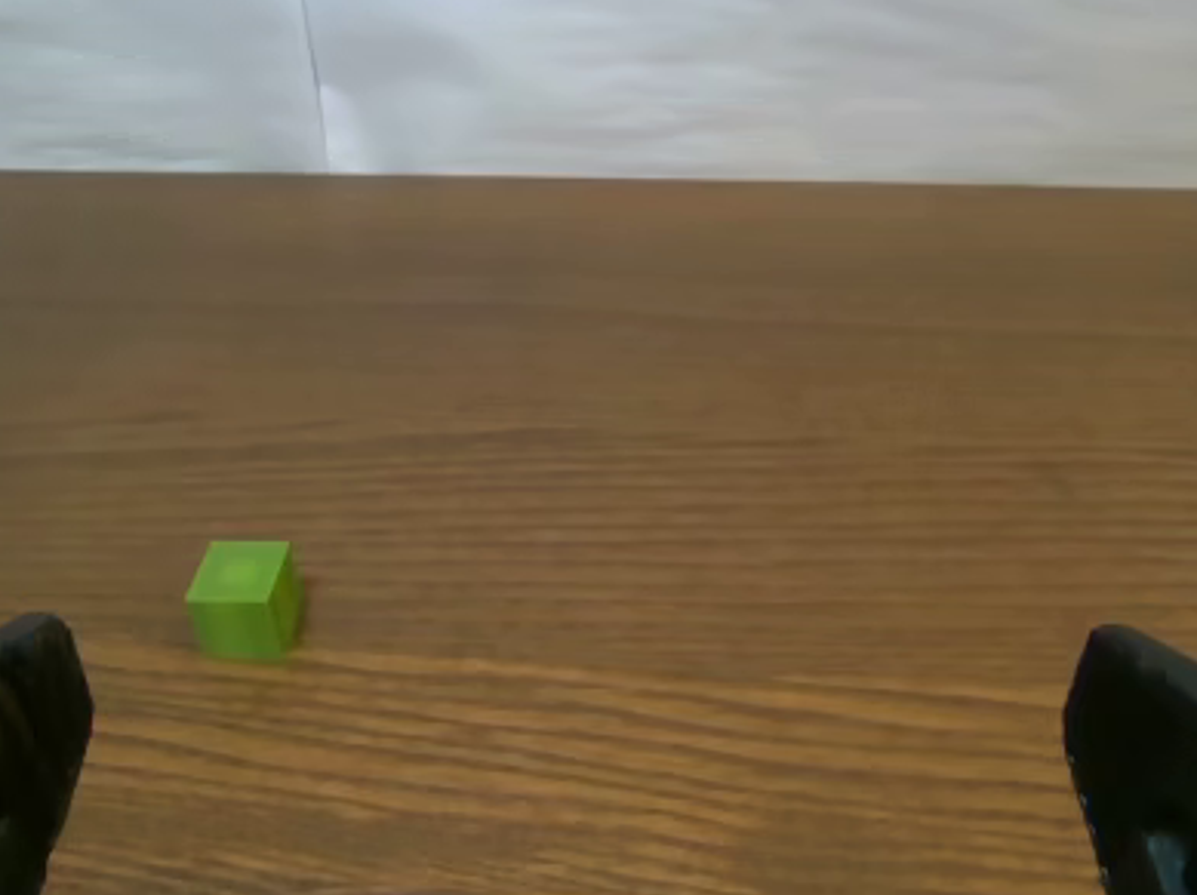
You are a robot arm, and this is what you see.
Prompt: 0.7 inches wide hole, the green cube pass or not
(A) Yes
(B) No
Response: B

